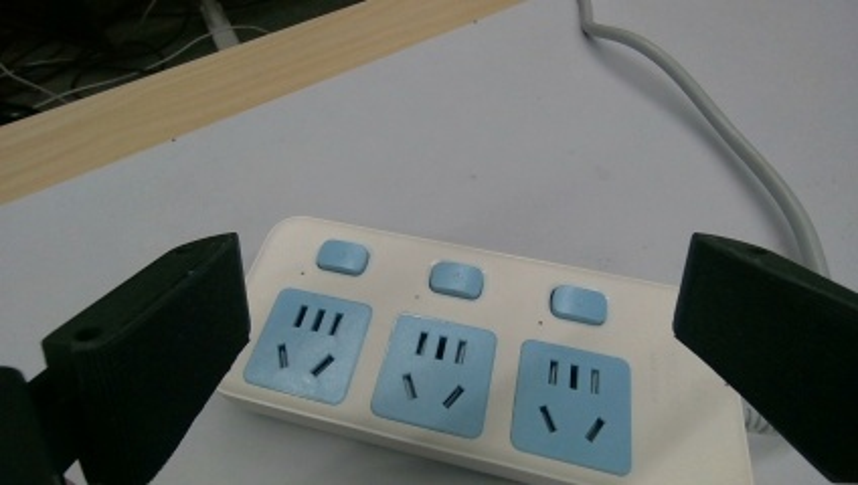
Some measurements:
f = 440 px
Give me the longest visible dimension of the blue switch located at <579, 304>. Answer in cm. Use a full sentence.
The longest side of the blue switch located at <579, 304> is approximately 1.9cm.

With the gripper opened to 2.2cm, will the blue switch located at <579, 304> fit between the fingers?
yep

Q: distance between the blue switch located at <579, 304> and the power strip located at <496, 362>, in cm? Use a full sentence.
The blue switch located at <579, 304> and the power strip located at <496, 362> are 3.5cm apart.

